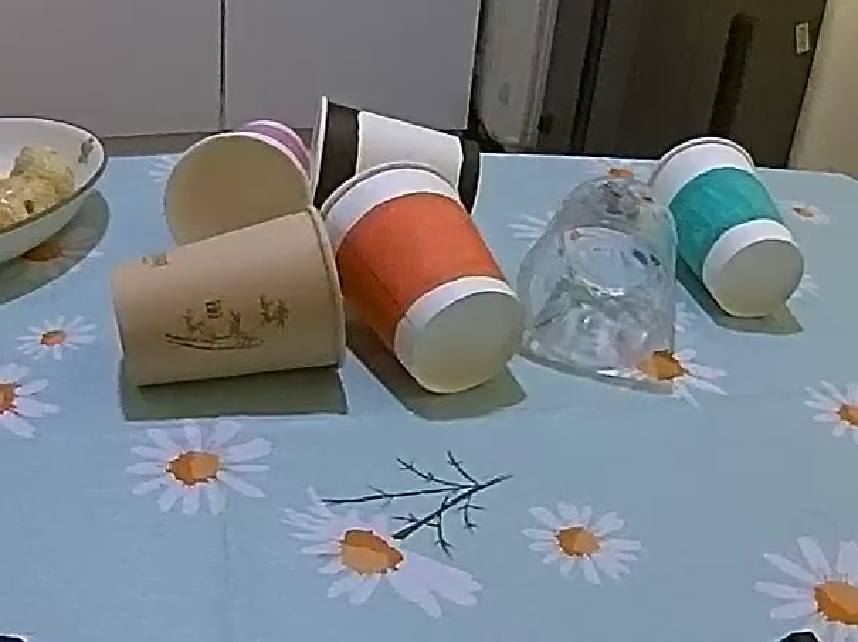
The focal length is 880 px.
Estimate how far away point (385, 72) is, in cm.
168.6
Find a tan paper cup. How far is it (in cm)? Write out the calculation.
Location: (251, 302)
Edges: (117, 318), (337, 285)
Size in the image = √((337 − 117)² + (318 − 285)²) = 222 px
Real size ≈ 8.8 cm
Depth = focal length × real size ÷ size in the image = 880 × 8.8 ÷ 222 = 34.9 cm
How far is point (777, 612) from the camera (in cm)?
29.0
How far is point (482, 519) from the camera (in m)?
0.32
